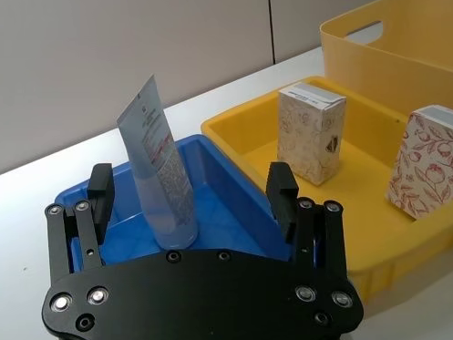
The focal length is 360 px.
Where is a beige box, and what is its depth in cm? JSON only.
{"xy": [311, 111], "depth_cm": 34.6}
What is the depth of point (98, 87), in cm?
53.4
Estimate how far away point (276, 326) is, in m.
0.10
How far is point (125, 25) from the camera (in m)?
0.51
